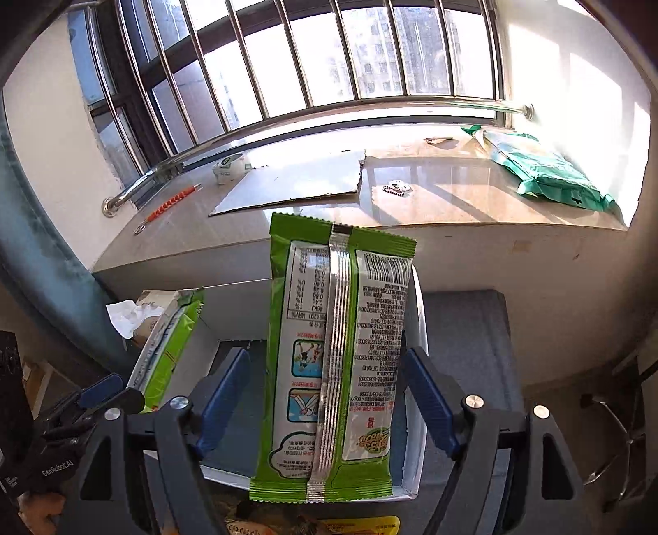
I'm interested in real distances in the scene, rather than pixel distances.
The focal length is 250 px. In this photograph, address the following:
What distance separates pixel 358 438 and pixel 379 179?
1.216ft

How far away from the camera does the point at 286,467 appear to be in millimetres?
96

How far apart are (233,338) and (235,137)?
1.891 feet

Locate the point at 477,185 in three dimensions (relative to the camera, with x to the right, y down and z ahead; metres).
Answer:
(0.235, -0.151, 0.314)

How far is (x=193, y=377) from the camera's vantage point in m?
0.30

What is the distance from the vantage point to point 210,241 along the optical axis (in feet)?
1.17

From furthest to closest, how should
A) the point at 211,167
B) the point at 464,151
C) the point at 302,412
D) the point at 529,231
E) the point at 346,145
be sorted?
the point at 211,167 > the point at 346,145 > the point at 464,151 > the point at 529,231 > the point at 302,412

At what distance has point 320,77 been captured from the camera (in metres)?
0.49

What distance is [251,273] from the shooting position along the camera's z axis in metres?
0.36

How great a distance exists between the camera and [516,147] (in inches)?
13.10

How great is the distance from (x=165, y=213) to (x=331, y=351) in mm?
620

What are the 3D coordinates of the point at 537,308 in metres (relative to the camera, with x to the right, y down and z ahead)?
(0.393, 0.044, 0.341)

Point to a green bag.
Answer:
(547,173)

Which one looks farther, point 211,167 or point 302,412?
point 211,167

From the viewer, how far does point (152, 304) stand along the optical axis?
34.4 cm

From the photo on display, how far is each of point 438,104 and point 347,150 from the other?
0.29 meters

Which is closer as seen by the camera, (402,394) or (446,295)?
(402,394)

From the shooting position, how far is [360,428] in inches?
4.07
